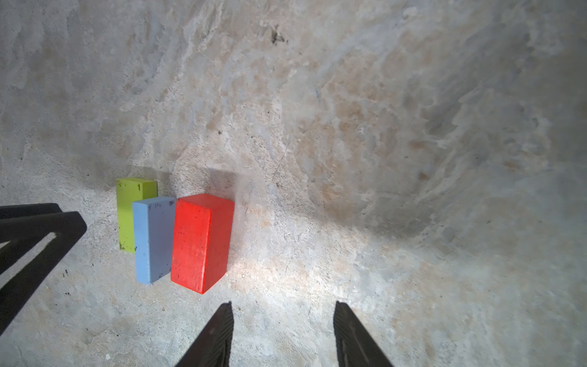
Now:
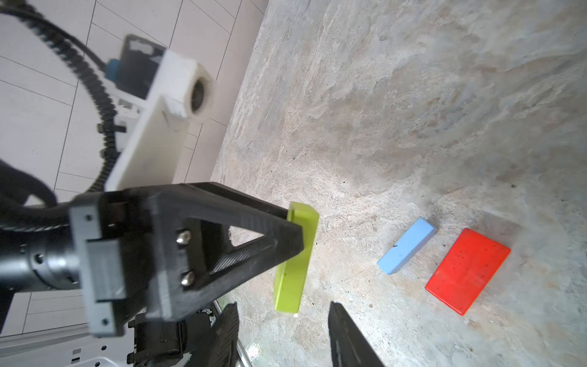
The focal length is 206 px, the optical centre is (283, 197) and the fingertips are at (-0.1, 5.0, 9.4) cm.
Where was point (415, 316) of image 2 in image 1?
[197, 299]
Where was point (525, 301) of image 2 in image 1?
[256, 246]
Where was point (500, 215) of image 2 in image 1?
[220, 167]
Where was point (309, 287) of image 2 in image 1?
[107, 319]
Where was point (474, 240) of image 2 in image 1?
[186, 210]
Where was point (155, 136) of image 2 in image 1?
out of view
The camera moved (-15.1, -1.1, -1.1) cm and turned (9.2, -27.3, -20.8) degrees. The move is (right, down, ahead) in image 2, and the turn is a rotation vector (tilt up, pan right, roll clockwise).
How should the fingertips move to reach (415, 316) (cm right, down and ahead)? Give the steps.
Same point in image 1: (197, 299)
Lens distortion: small
With the camera's turn undone = (197, 299) rotated by (-9.2, 27.3, 20.8) degrees = (261, 309)
Disparity in x = 261 - 415 = -154 px
Pixels from centre = 261 - 283 = -22 px
Depth = (focal length * move right - pixels from centre * move ahead) / disparity = (206 * (-15.1) - (-22) * (-1.1)) / (-154) = (-3110.6 - 24.2) / (-154) = -3134.8 / (-154) = 20.4 cm
Right of the camera ~ 13.3 cm
Down from the camera ~ 11.0 cm
From the fingertips = (right, down, depth) - fingertips = (13.3, 11.0, 20.4) - (-0.1, 5.0, 9.4) = (13.4, 6.0, 11.0) cm
Between the fingers? no
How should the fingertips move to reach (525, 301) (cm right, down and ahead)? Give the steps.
Same point in image 1: (256, 246)
Lens distortion: small
With the camera's turn undone = (256, 246) rotated by (-9.2, 27.3, 20.8) degrees = (332, 289)
Disparity in x = 332 - 525 = -193 px
Pixels from centre = 332 - 283 = 49 px
Depth = (focal length * move right - pixels from centre * move ahead) / disparity = (206 * (-15.1) - 49 * (-1.1)) / (-193) = (-3110.6 - (-53.9)) / (-193) = -3056.7 / (-193) = 15.8 cm
Right of the camera ~ 18.7 cm
Down from the camera ~ 7.4 cm
From the fingertips = (right, down, depth) - fingertips = (18.7, 7.4, 15.8) - (-0.1, 5.0, 9.4) = (18.8, 2.4, 6.4) cm
Between the fingers? no
